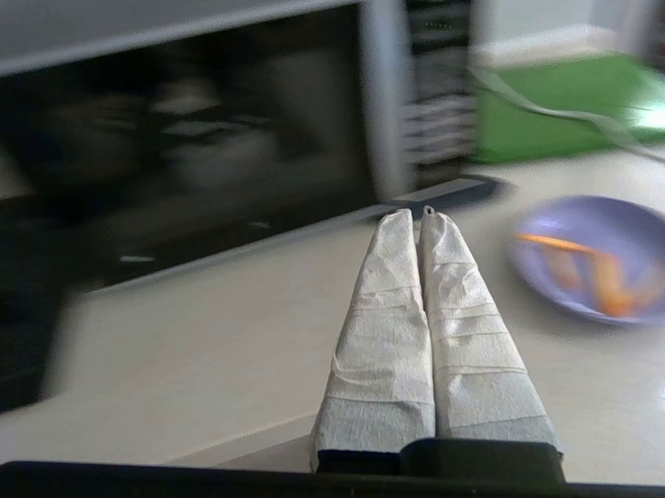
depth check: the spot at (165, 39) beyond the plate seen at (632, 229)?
nope
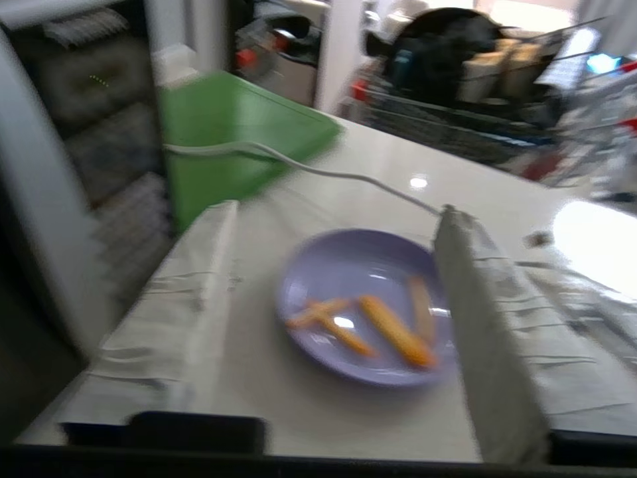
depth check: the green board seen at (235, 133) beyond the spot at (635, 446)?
yep
